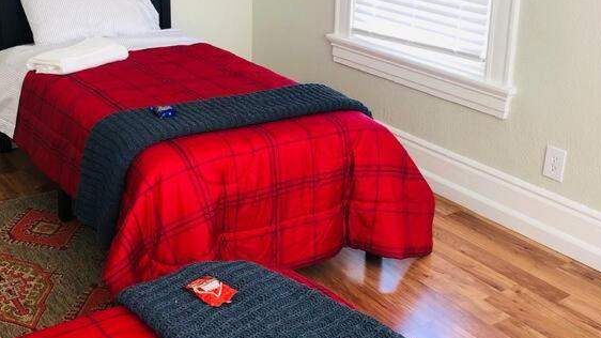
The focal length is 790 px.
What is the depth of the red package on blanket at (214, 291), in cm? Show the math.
Endpoints: (193, 280), (230, 303)
Physical span ≈ 9.6 cm
Span in pixels = sqrt((230 - 193)^2 + (303 - 280)^2) = 44 px
Distance from the camera = focal length * physical span / span in pixels = 790 * 9.6 / 44 = 172.4 cm
